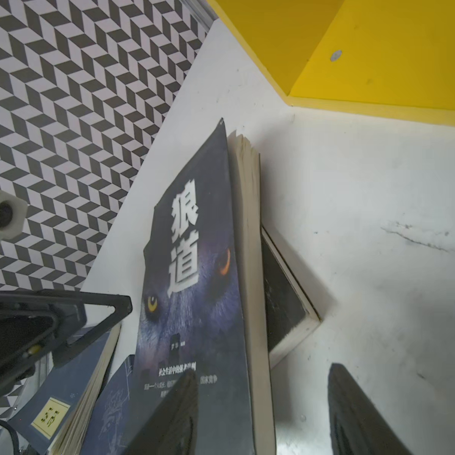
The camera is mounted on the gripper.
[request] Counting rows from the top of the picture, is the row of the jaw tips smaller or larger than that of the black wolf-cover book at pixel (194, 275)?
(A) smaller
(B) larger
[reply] B
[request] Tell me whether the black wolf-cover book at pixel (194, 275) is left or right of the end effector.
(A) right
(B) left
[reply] B
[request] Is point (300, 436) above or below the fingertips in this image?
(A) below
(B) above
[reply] A
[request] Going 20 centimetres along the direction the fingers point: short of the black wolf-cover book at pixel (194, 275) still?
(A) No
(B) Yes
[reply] A
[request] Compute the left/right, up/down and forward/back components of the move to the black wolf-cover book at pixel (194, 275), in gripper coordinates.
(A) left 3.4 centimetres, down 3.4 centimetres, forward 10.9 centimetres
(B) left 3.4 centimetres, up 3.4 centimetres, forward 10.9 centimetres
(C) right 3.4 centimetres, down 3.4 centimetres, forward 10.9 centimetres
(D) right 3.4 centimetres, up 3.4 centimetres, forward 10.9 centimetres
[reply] A
